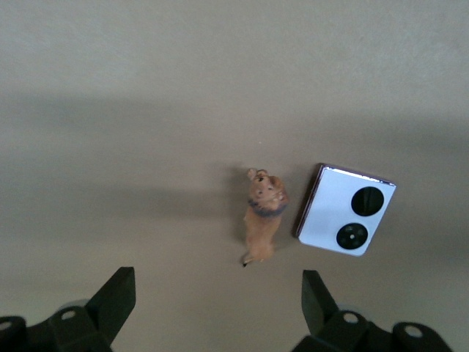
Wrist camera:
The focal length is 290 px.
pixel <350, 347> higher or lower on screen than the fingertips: lower
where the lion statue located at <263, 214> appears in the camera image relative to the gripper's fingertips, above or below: above
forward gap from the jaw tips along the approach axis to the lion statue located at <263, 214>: 2 in
